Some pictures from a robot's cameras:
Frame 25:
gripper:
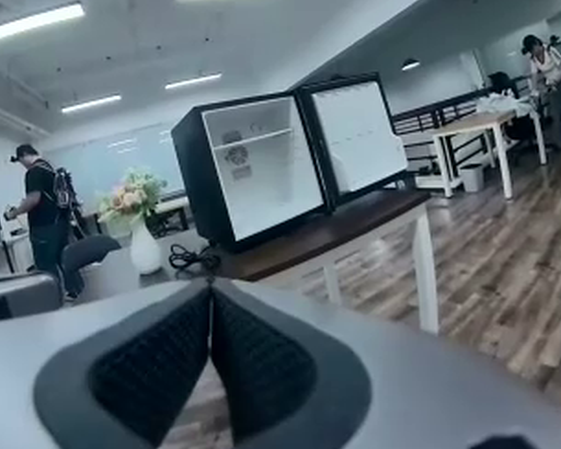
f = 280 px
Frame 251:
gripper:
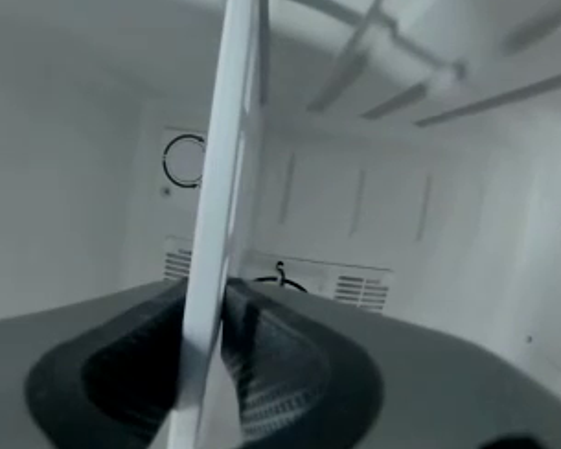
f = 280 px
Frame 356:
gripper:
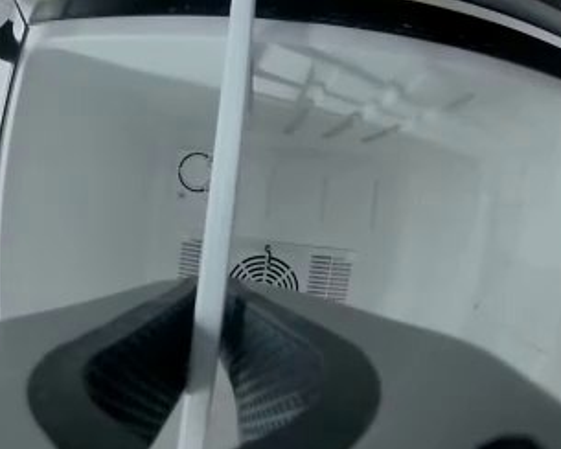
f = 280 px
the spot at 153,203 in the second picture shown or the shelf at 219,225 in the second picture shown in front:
shelf at 219,225 in the second picture shown
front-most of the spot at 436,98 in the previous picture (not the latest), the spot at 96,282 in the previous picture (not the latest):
spot at 436,98 in the previous picture (not the latest)
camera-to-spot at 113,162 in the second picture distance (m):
0.2
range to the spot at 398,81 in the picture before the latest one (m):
0.1
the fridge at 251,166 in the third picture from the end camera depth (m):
1.1
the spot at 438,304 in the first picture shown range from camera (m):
1.6
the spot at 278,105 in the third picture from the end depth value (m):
1.0
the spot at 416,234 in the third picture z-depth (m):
0.3
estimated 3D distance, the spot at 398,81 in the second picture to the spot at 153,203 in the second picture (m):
0.2
